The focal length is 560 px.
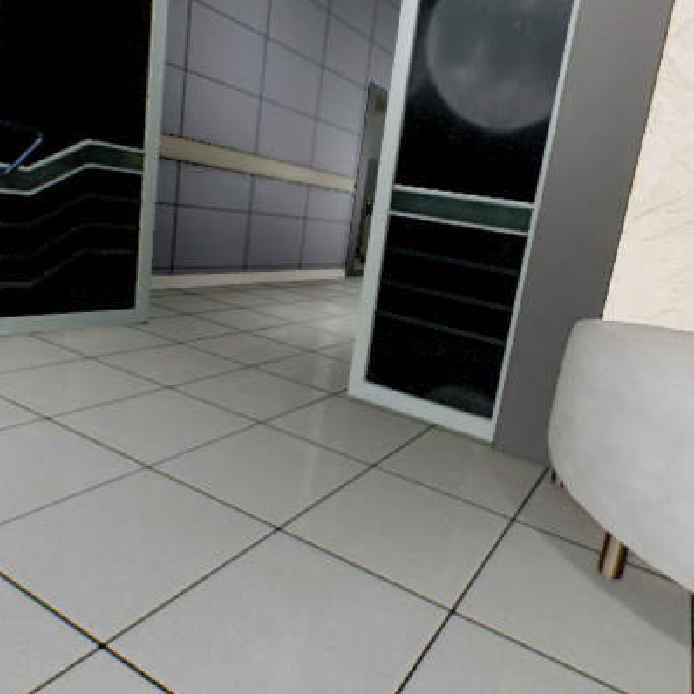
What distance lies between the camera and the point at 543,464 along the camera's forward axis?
2.08 meters

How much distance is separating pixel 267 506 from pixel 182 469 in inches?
12.7

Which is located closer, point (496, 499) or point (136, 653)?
point (136, 653)

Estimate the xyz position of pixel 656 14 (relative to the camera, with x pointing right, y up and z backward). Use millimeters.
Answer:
(999, 1071, -1661)

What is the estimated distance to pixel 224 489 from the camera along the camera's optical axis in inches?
66.5

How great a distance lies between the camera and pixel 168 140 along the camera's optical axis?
13.6ft

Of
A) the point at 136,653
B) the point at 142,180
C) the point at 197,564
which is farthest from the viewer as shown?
the point at 142,180

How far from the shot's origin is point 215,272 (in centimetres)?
493

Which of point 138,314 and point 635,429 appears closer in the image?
point 635,429

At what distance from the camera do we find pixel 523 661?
45.0 inches

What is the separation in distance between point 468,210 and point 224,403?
4.13 feet

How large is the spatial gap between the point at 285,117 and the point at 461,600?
4762mm

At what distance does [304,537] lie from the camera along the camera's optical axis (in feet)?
4.90

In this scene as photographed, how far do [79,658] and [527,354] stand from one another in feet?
5.27

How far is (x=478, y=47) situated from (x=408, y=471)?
163 cm

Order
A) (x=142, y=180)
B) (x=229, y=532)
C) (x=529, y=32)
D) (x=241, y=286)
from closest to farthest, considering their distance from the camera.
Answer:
(x=229, y=532), (x=529, y=32), (x=142, y=180), (x=241, y=286)

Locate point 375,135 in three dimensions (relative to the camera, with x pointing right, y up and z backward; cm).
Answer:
(50, 340, -881)

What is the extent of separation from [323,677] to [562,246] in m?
1.53

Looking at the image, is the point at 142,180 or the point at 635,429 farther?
the point at 142,180

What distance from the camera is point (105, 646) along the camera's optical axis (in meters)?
1.11

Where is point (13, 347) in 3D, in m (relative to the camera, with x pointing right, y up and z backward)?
(-1.48, 0.00, -2.69)

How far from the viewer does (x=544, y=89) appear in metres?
1.98

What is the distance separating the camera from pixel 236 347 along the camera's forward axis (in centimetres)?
314
